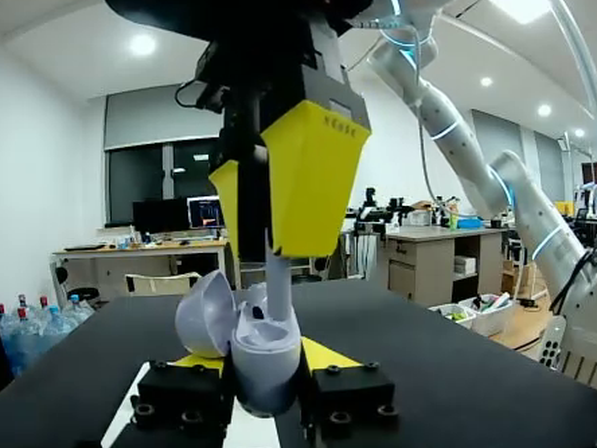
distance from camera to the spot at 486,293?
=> 1.87 m
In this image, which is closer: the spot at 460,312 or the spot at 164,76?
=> The spot at 460,312
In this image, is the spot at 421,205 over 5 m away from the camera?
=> No
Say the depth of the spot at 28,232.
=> 1.52 m
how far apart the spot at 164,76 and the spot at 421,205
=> 2.88 m
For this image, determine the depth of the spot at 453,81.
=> 2.67 m
